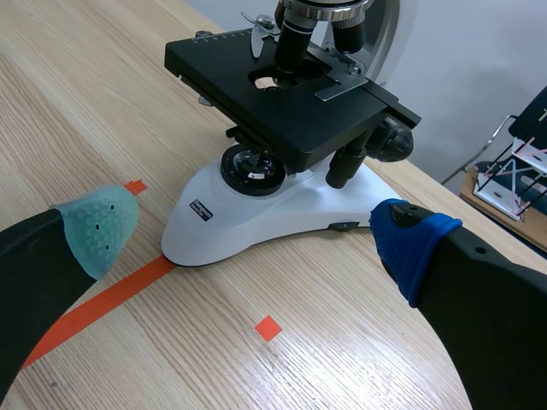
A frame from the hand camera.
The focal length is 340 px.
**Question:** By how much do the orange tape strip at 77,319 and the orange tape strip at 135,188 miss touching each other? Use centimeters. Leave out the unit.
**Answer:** 8.9

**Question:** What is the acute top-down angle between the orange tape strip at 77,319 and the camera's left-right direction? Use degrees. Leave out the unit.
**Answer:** 47

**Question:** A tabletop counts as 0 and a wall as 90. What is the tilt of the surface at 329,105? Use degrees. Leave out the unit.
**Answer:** 3

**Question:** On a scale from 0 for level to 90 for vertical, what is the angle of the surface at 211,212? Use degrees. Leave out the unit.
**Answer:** 24

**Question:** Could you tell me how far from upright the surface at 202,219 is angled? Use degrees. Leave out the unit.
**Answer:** 63

